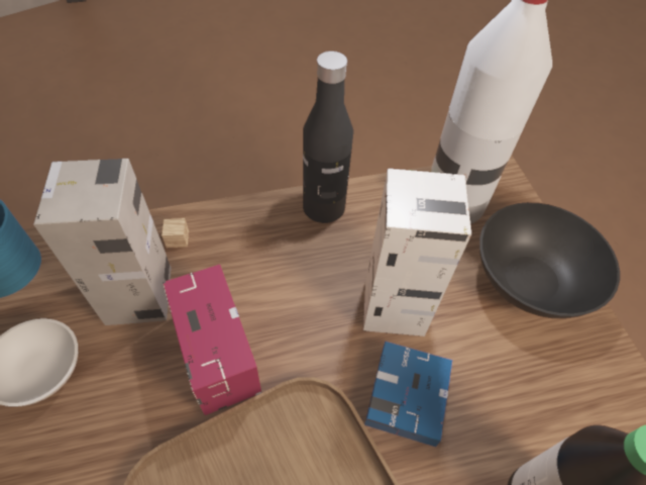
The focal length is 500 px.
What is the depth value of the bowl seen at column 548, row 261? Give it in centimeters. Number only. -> 64.6
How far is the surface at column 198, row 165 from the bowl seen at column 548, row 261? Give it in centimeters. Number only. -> 137.7
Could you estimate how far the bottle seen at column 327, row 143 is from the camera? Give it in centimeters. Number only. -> 56.2
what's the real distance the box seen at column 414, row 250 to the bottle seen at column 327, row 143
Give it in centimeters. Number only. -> 18.2
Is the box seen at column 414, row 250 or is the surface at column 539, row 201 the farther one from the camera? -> surface at column 539, row 201
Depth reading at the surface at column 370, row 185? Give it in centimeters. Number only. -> 72.0
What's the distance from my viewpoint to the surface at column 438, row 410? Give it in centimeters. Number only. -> 50.6
